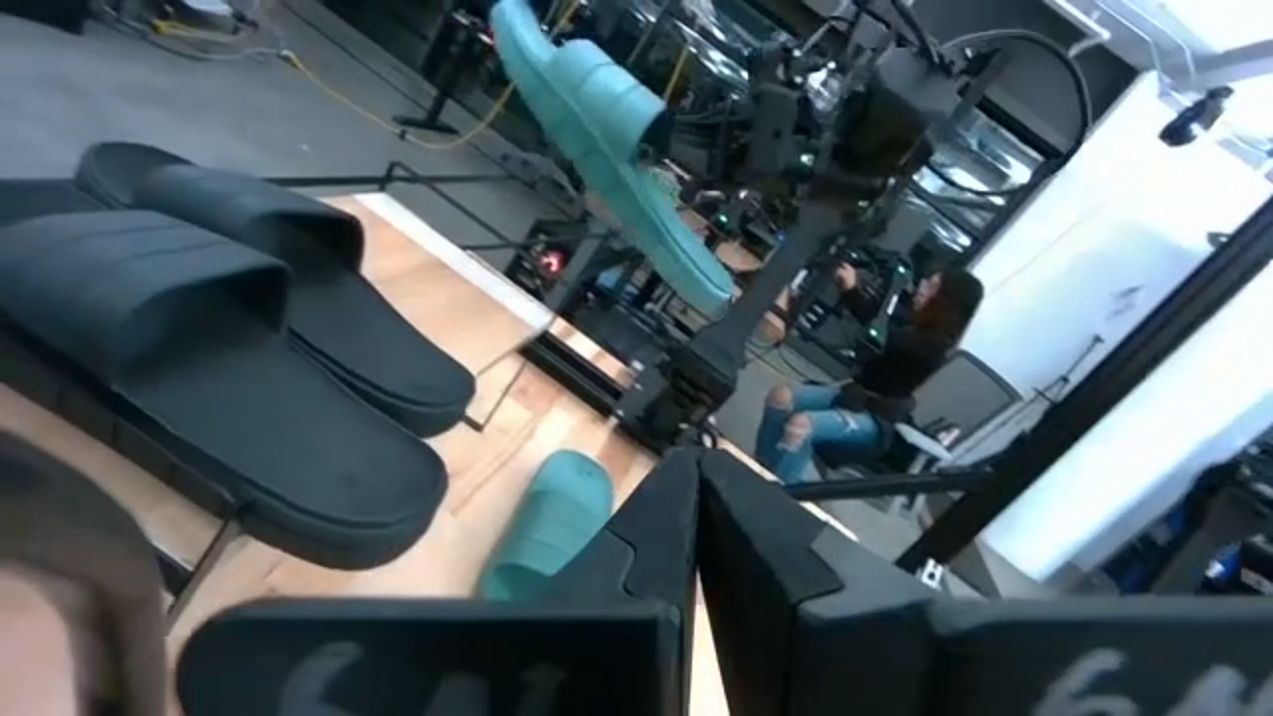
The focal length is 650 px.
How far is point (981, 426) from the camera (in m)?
2.828
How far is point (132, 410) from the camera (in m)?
0.241
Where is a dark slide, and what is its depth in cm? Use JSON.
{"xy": [162, 370], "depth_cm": 26.1}
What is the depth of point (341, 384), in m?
0.317
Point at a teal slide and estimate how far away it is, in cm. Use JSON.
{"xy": [593, 108], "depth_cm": 45.0}
